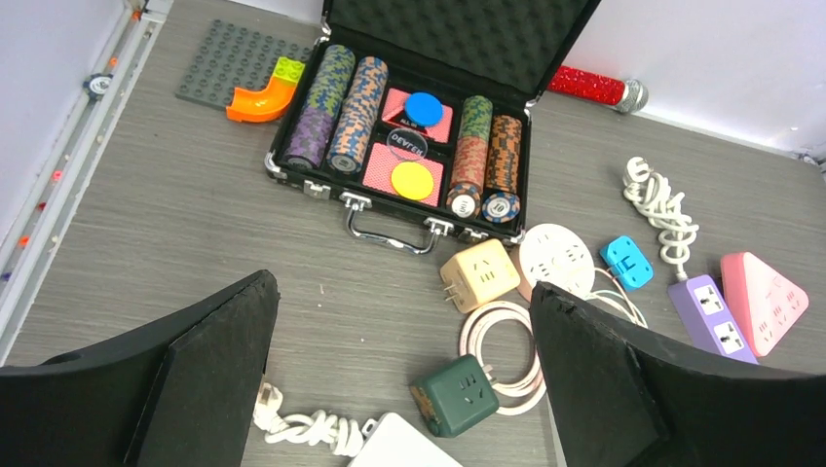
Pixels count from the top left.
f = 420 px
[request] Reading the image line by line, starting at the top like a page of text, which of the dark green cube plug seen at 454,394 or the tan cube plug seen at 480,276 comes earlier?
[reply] the tan cube plug
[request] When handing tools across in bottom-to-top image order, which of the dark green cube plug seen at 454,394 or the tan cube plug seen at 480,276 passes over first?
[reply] the dark green cube plug
